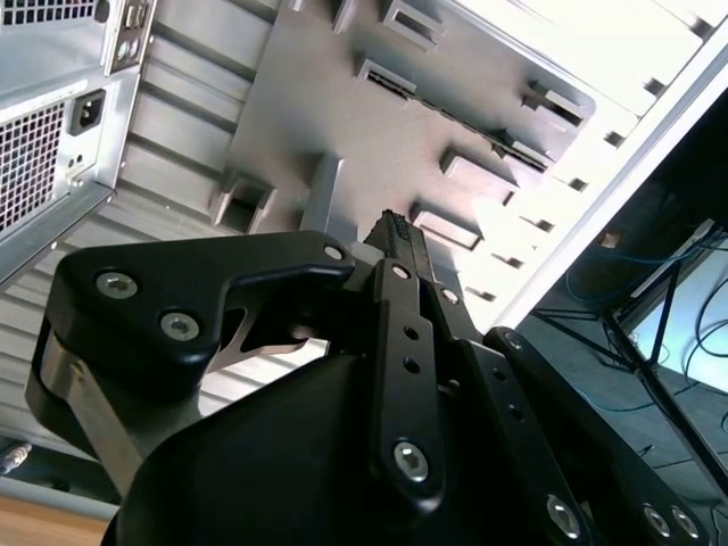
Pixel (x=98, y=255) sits 0.080 m from the camera.
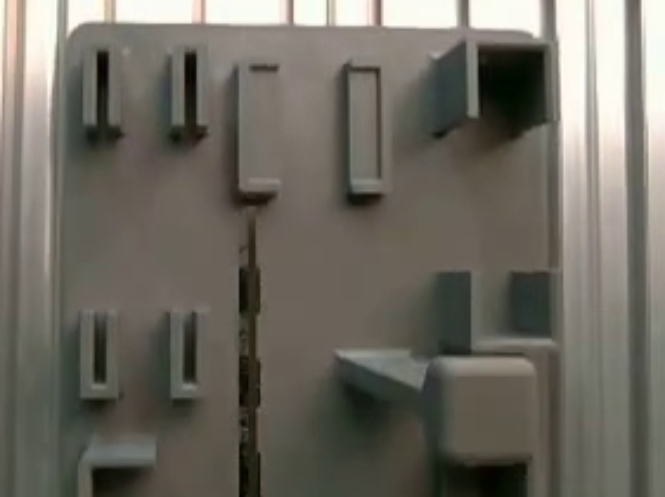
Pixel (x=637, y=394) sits 0.439 m from the camera.
